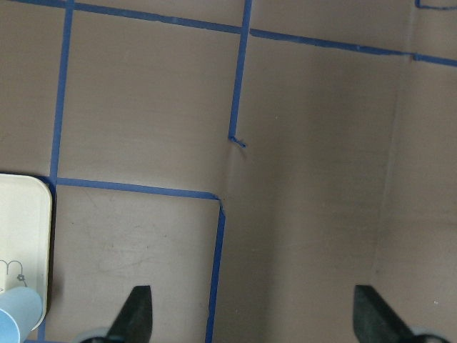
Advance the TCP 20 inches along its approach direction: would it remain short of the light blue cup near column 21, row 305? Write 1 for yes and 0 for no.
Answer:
0
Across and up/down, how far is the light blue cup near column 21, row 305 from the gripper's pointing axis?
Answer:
11.0 inches to the left, 5.5 inches down
